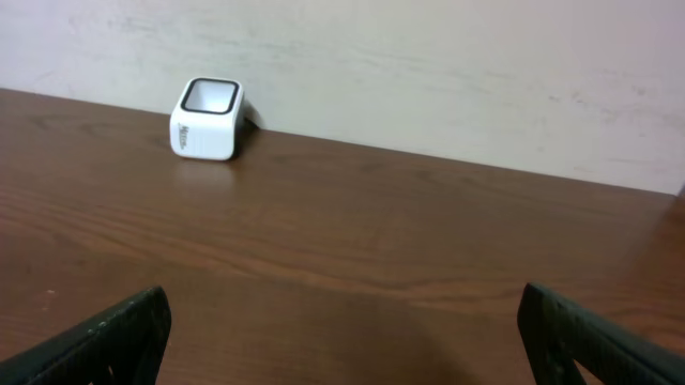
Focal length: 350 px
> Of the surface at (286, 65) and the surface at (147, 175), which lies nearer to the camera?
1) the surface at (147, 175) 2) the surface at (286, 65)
1)
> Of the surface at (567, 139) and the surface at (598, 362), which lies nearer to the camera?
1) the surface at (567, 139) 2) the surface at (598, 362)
2)
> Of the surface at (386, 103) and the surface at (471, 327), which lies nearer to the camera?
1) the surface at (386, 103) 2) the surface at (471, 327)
2)
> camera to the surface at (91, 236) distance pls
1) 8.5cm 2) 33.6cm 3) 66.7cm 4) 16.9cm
2)
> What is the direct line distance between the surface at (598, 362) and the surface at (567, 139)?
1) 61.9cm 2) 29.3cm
1)
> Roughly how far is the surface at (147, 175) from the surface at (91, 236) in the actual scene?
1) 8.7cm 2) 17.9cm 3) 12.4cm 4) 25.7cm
3)
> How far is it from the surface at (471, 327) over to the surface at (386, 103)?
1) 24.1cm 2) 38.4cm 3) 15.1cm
2)
